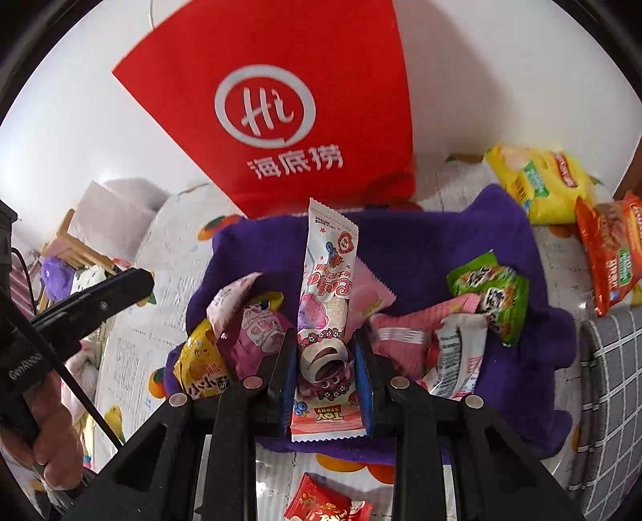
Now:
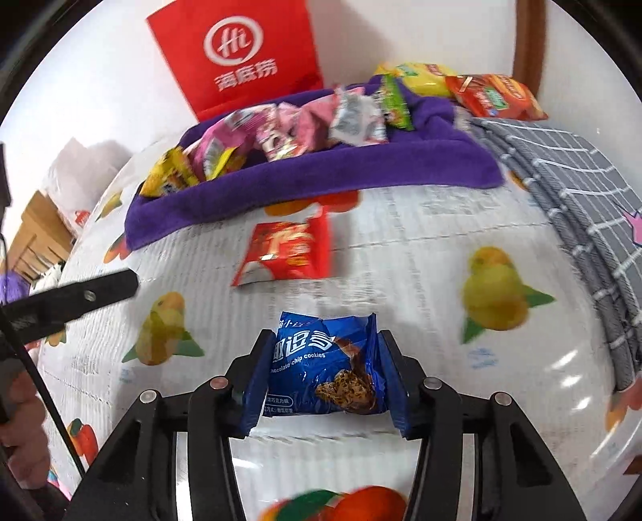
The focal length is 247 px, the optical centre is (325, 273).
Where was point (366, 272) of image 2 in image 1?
out of view
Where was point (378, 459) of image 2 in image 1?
out of view
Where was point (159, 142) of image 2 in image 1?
[195, 193]
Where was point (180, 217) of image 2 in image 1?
hidden
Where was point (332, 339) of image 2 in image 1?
out of view
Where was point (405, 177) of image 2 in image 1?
hidden
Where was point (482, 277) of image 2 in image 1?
out of view
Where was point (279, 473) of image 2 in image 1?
out of view
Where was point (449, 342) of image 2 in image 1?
out of view
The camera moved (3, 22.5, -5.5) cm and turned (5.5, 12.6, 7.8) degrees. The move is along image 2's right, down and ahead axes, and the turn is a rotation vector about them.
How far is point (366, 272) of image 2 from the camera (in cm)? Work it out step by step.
Match in image 1: out of view, so can't triangulate
Depth by eye ≈ 15.8 cm
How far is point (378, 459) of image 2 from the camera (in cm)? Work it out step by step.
Match in image 1: out of view, so can't triangulate
Depth by eye ≈ 9.6 cm
